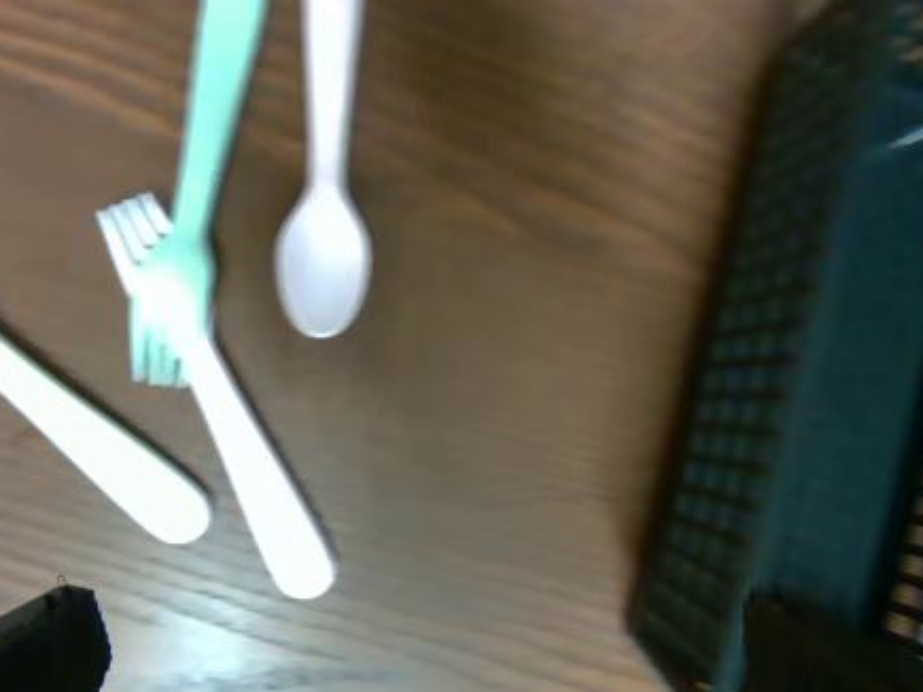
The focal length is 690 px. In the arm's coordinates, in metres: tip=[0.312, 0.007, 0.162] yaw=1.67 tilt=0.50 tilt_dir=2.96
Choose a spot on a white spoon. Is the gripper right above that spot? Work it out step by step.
White spoon: pixel (323, 236)
Spot straight below the gripper: (346, 481)
Offset right in the image: about -0.010 m
Offset up in the image: about 0.092 m
Image right, in the arm's axes = (cos(yaw), sin(yaw)) = (cos(1.67), sin(1.67)) = (-0.099, 0.995)
Image up, in the arm's axes = (-sin(yaw), cos(yaw)) = (-0.995, -0.099)
Move = offset right * image right + offset up * image up = -0.010 * (-0.099, 0.995) + 0.092 * (-0.995, -0.099) = (-0.091, -0.019) m
Goal = tip + move = (0.312, 0.007) + (-0.091, -0.019) = (0.221, -0.012) m
Length of the move = sqrt((-0.091)^2 + (-0.019)^2) = 0.093 m
Lined up (within 0.02 m)? 0.093 >= 0.02, so no
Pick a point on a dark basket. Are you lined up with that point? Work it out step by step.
Dark basket: pixel (875, 495)
Spot straight below the gripper: (346, 481)
Offset right in the image: about 0.228 m
Offset up in the image: about -0.009 m
Image right, in the arm's axes = (cos(yaw), sin(yaw)) = (cos(1.67), sin(1.67)) = (-0.099, 0.995)
Image up, in the arm's axes = (-sin(yaw), cos(yaw)) = (-0.995, -0.099)
Move = offset right * image right + offset up * image up = 0.228 * (-0.099, 0.995) + (-0.009) * (-0.995, -0.099) = (-0.014, 0.228) m
Goal = tip + move = (0.312, 0.007) + (-0.014, 0.228) = (0.298, 0.235) m
Length of the move = sqrt((-0.014)^2 + 0.228^2) = 0.228 m
Lined up (within 0.02 m)? 0.228 >= 0.02, so no
